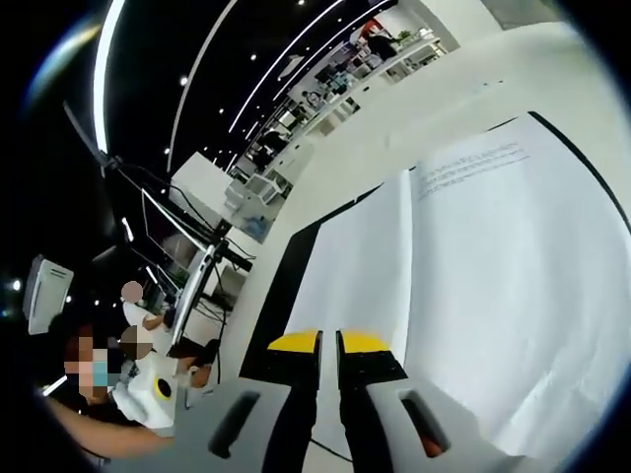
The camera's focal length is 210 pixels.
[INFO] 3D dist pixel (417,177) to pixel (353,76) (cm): 315.6
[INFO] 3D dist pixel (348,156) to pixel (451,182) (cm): 37.1
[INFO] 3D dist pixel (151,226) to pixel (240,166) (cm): 502.7
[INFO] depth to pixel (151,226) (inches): 19.5
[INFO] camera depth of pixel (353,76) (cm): 231.5
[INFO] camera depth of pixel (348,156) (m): 0.497
